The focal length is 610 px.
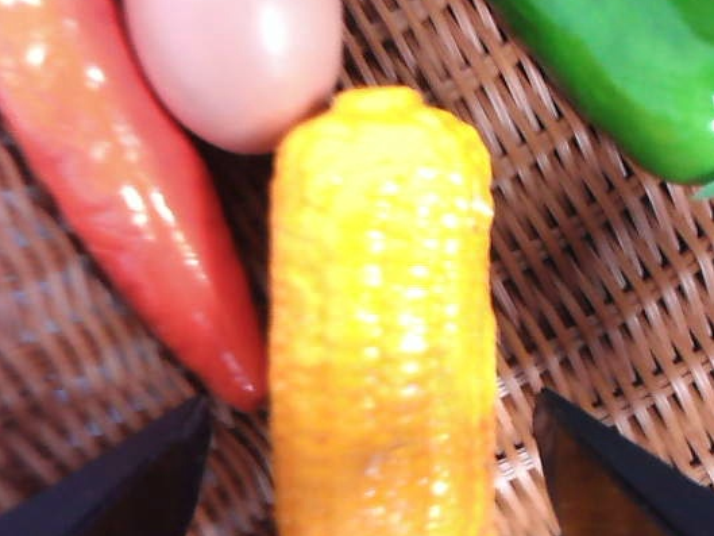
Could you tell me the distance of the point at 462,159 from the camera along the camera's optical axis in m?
0.108

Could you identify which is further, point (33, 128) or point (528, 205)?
point (528, 205)

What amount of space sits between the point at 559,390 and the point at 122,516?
0.335 feet

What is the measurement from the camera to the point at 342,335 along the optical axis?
0.108 m

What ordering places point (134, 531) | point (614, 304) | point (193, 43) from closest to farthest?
point (134, 531) → point (193, 43) → point (614, 304)

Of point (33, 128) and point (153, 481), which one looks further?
point (33, 128)

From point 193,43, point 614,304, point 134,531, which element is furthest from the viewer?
point 614,304

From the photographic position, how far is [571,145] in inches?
5.83

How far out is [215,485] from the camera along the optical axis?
141 millimetres

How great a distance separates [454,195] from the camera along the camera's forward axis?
0.107m

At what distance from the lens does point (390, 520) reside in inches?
4.39

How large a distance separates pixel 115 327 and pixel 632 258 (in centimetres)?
12.1

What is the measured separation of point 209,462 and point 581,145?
11.4cm

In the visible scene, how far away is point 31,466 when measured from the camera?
0.391ft

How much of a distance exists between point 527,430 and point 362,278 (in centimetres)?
7.1

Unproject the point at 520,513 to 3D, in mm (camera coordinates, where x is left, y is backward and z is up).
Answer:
(-40, -151, -61)

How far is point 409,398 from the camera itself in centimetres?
10.9

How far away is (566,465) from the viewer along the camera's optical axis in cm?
10.4

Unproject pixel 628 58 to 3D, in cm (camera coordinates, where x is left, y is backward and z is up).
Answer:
(-5.1, -11.5, 4.0)

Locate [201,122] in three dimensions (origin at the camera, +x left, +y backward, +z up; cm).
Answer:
(3.3, -13.1, 3.1)

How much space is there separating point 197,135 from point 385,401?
0.074m

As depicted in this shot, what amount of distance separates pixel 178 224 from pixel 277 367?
0.127 ft

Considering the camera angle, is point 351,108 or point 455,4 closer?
point 351,108
